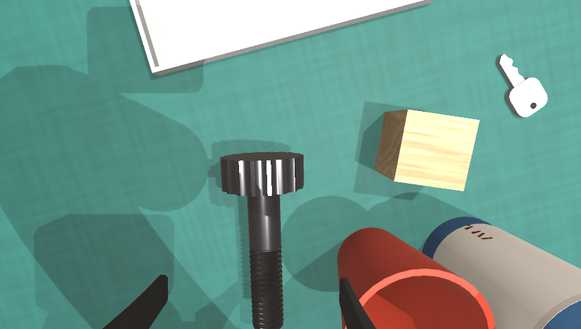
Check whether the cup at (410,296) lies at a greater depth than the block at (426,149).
Yes.
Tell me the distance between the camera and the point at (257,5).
About 0.188 metres.
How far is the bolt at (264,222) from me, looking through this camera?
About 0.175 metres.
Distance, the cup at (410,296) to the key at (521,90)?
About 0.148 metres.
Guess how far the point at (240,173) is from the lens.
About 0.159 metres.
